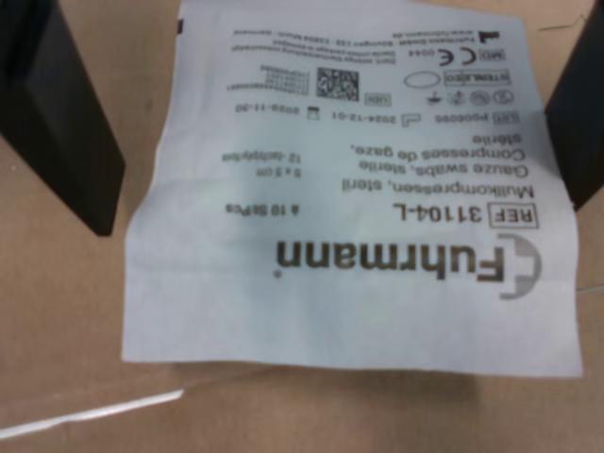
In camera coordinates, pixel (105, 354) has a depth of 4.6 inches.
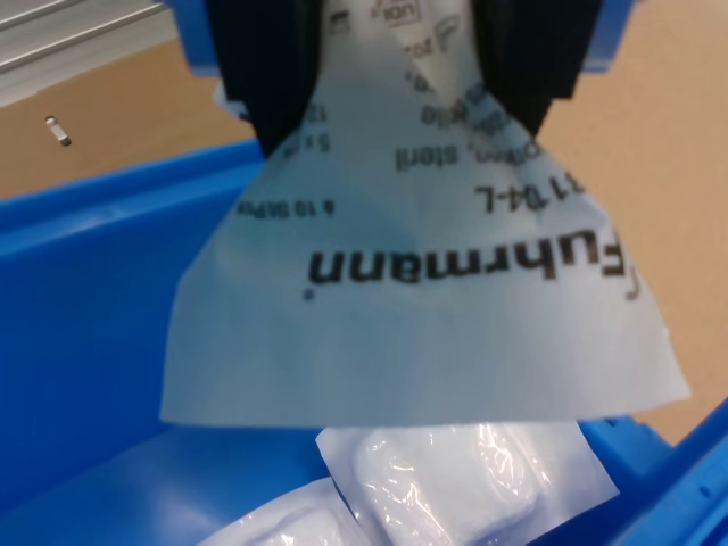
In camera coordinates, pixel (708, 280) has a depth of 13.8 inches.
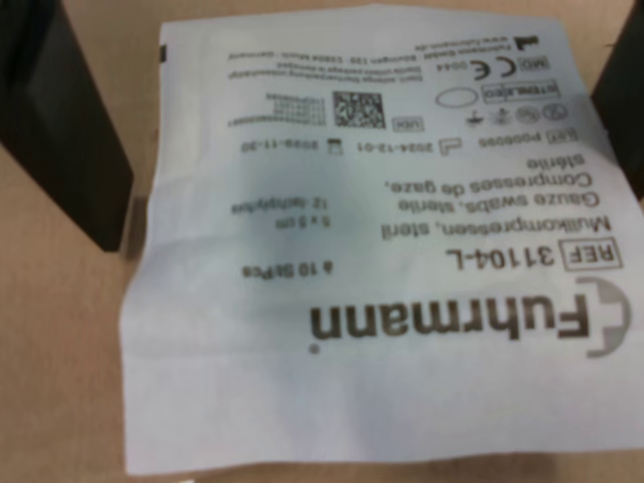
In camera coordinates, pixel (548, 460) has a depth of 4.1 inches.
